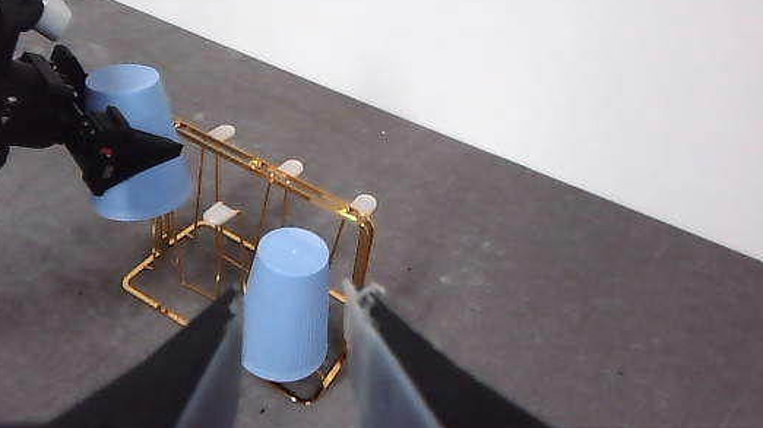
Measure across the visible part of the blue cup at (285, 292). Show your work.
Real size: about 12.6 cm
Opposite edges: (285, 228), (285, 380)
Size in the image = 380 - 228 = 152 px
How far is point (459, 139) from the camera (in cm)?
93.3
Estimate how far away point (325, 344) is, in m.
0.554
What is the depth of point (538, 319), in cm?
68.0
